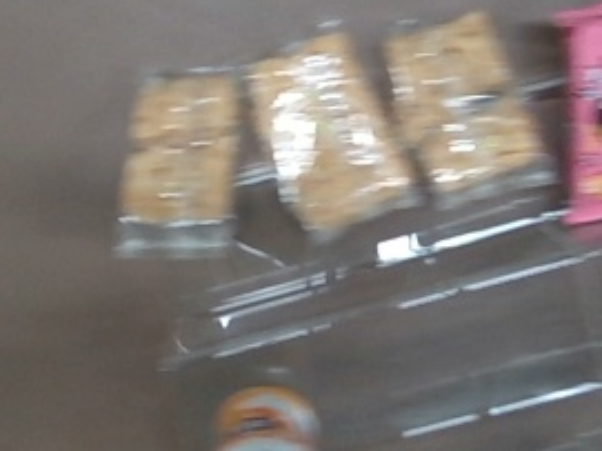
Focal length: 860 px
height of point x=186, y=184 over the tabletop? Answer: 0.051 m
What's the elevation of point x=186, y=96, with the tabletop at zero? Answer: 0.026 m
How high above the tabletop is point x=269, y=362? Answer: 0.000 m
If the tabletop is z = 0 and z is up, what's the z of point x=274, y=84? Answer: 0.025 m
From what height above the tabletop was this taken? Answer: 0.535 m
